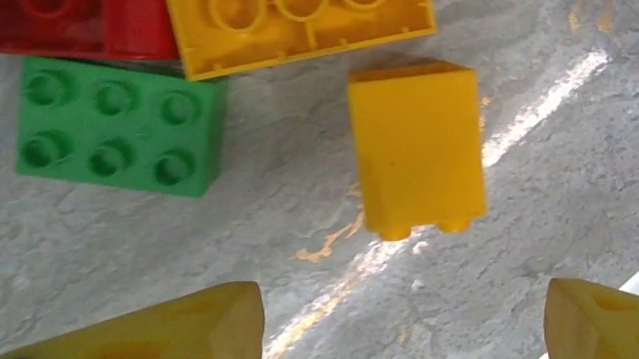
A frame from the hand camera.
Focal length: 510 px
Q: A curtain drawn across the picture starting from the left side would cover which first, the green studded brick at x=117, y=123 or the short yellow-orange brick at x=415, y=145?
A: the green studded brick
Q: Would panning the wrist camera slightly left bring the red brick at x=65, y=3 nearer the image centre?
A: yes
Q: If the arm must stay on the far side of the green studded brick at x=117, y=123 from the short yellow-orange brick at x=415, y=145, which side of the green studded brick at x=117, y=123 should it be on, right or left?
A: left
